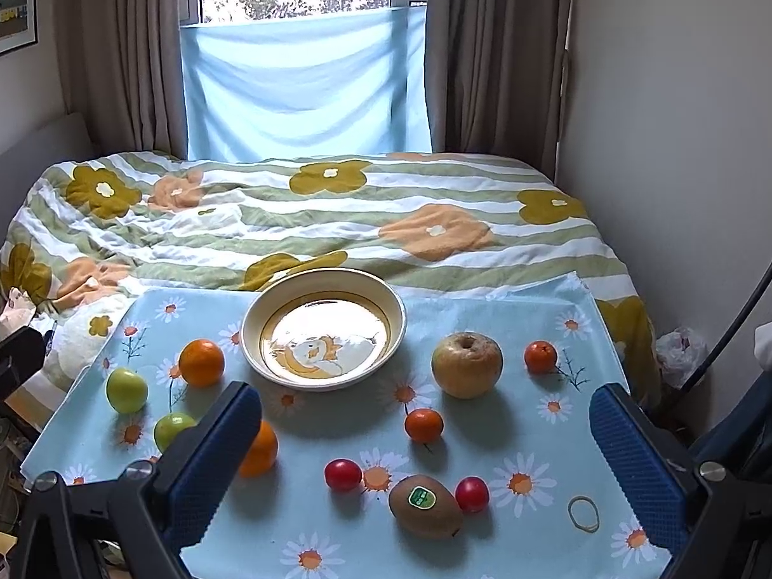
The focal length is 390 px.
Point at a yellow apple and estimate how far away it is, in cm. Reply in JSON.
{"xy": [466, 366], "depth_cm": 36.5}
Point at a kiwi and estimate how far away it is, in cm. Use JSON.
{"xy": [426, 505], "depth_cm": 27.2}
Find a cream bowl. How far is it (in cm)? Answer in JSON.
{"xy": [392, 306], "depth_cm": 47.7}
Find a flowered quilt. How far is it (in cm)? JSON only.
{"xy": [296, 218], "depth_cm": 104.4}
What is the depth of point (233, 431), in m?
0.089
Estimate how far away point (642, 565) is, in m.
0.234
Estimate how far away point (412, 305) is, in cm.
51.7
